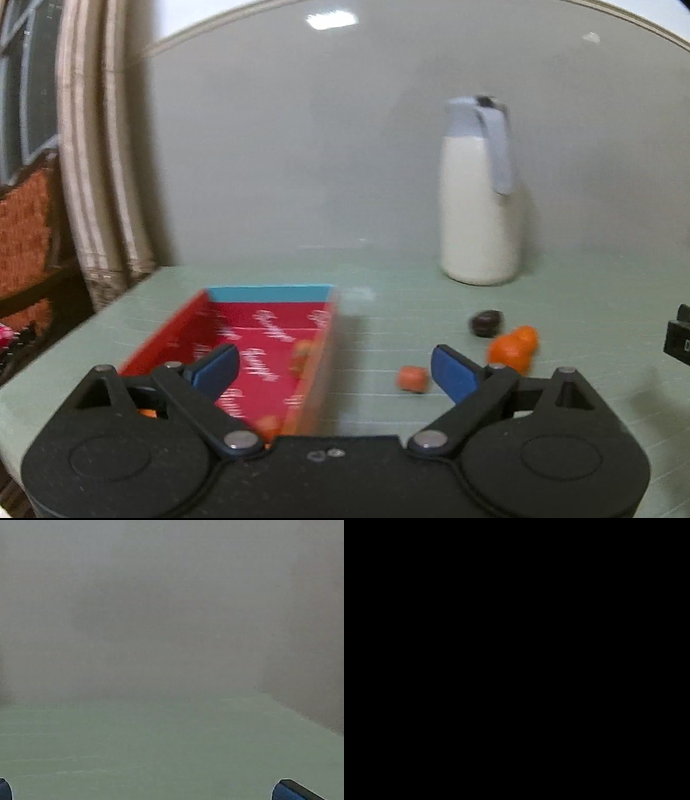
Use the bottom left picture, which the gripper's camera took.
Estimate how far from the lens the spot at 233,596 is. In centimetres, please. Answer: 69.7 cm
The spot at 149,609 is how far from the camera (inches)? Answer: 24.3 in
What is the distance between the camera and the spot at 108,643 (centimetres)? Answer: 59.2 cm
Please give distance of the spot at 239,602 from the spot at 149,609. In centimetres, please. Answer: 18.2 cm
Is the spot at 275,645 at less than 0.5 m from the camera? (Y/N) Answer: N
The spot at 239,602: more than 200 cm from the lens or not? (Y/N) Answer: N
